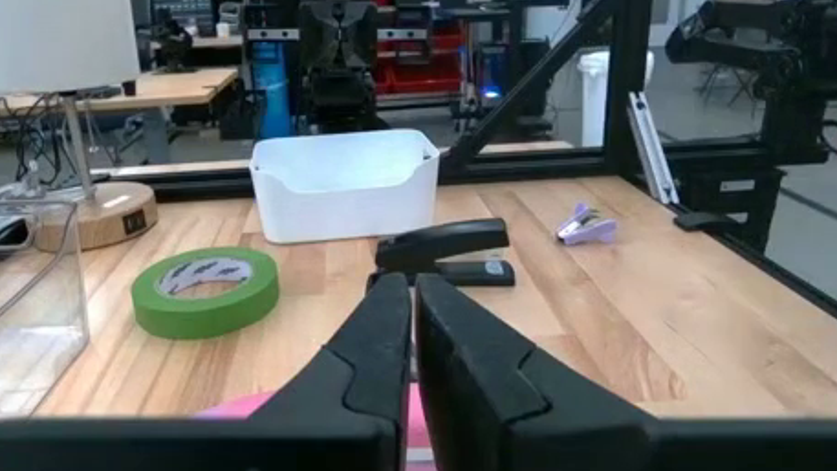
I need the width of the white bin at pixel column 352, row 195.
A. 313 mm
B. 185 mm

B

Do you know how wide the green tape is?
A. 236 mm
B. 114 mm
C. 55 mm

B

The white bin at pixel column 352, row 195 or the green tape, which one's closer?
A. the white bin
B. the green tape

B

